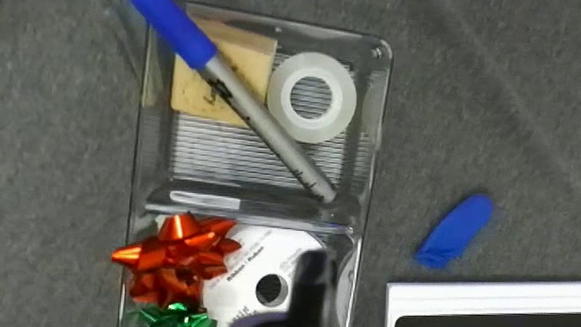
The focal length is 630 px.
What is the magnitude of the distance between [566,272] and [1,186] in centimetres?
36.7

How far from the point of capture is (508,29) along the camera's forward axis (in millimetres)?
396

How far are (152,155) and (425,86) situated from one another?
174 millimetres

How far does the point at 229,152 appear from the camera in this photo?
40.1 centimetres

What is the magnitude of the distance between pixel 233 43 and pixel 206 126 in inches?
2.65

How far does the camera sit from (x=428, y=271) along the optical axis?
417mm

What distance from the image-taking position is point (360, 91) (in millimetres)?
395

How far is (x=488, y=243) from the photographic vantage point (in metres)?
0.416

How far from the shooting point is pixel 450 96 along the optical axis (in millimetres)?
400

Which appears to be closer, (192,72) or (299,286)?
(299,286)

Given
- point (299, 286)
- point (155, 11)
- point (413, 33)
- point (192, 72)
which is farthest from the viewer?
point (413, 33)

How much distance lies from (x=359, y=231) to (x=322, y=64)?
110mm

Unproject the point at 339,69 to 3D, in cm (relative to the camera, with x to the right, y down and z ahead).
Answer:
(3.0, -5.5, 37.8)

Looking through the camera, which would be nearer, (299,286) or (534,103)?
(299,286)

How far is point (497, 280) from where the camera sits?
42.0 cm

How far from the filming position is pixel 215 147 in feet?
1.314

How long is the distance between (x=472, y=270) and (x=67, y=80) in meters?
0.279

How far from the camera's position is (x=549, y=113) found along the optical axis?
404 millimetres

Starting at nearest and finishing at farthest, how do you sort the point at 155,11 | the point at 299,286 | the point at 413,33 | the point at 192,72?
the point at 299,286 < the point at 155,11 < the point at 192,72 < the point at 413,33

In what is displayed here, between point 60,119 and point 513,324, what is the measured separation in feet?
1.034

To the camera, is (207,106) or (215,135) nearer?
(207,106)

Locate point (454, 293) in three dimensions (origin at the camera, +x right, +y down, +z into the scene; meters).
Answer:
(0.109, 0.087, 0.407)

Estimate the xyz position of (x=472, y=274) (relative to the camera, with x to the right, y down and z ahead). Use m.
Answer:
(0.125, 0.077, 0.419)
